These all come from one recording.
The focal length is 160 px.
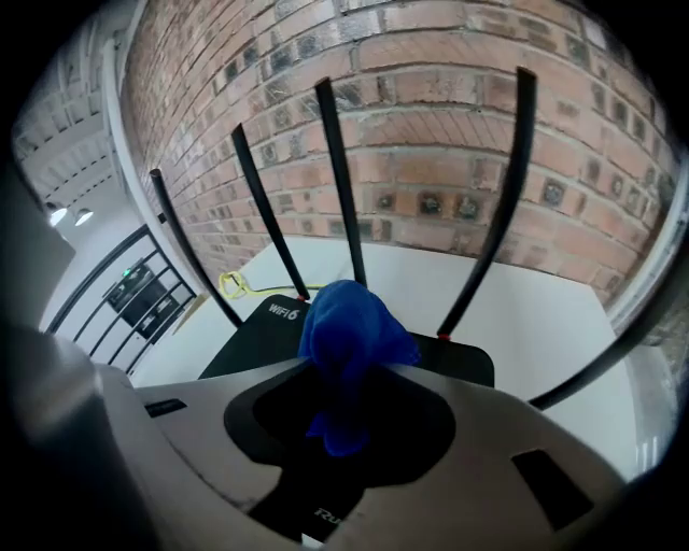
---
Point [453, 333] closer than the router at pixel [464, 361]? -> no
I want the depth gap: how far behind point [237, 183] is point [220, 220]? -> 0.164 m
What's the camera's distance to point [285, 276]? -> 0.309 m
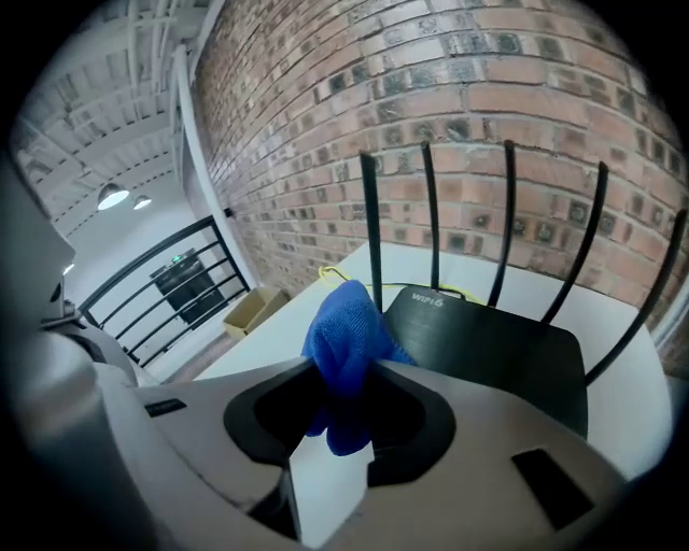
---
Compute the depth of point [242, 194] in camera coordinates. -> 0.945 m
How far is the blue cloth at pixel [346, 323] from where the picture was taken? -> 0.091 m
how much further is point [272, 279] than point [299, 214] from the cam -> 0.740 m
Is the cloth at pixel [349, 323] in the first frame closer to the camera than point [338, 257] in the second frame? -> yes
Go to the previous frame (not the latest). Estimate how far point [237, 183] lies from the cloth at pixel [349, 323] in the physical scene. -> 0.540 m
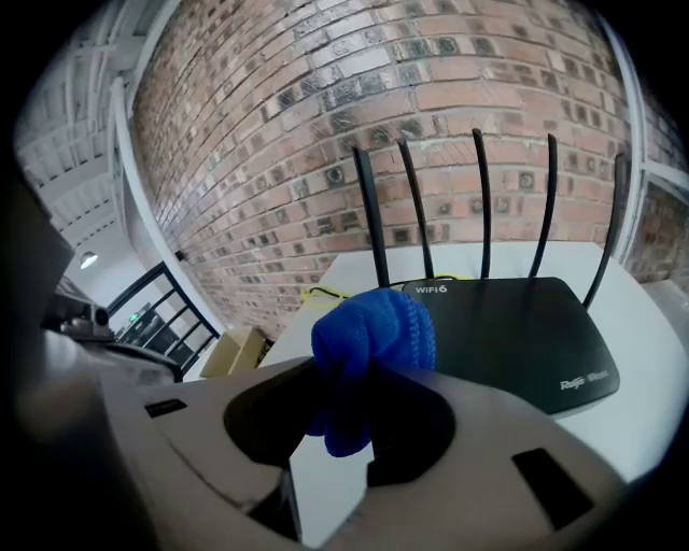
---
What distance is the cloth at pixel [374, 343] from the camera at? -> 0.086 m
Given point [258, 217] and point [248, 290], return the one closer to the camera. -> point [258, 217]
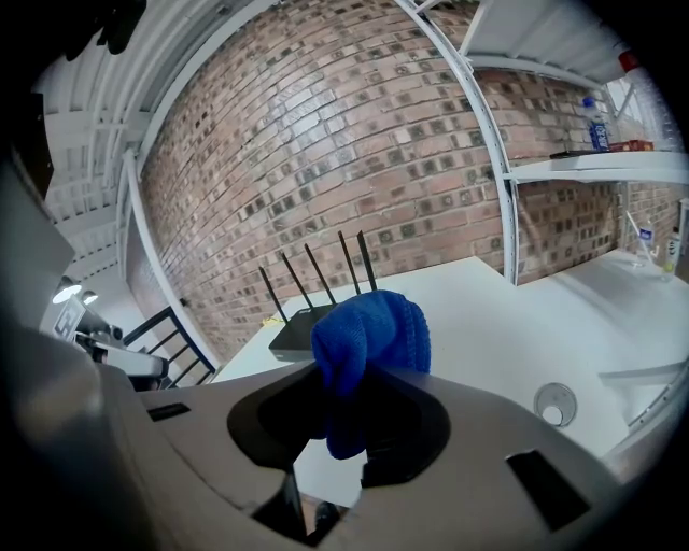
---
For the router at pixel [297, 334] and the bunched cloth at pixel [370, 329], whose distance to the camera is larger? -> the router
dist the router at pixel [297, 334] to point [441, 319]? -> 0.342 m
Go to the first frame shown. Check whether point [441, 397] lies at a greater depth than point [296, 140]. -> no
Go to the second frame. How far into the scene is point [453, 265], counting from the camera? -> 0.326 m
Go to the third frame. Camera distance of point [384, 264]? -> 0.169 m
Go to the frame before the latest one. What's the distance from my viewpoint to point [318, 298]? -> 0.337 m
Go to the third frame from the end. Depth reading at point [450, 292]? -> 0.256 m
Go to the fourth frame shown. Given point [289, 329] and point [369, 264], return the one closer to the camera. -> point [369, 264]
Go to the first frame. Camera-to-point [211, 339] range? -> 0.212 m
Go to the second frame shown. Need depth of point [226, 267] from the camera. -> 1.435 m
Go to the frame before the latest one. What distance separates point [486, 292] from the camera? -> 0.170 m
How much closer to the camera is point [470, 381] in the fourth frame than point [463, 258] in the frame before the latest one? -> 0.136 m
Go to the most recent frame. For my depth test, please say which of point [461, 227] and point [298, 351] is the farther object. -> point [461, 227]
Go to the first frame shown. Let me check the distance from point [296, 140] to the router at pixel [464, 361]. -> 0.421 m
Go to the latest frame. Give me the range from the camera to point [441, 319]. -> 0.320 m
